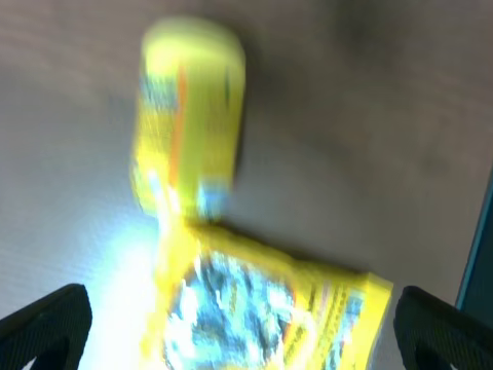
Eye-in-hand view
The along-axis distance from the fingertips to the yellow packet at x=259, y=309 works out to 82 mm.
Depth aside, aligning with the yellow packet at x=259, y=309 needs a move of 13 mm to the right and 89 mm down.
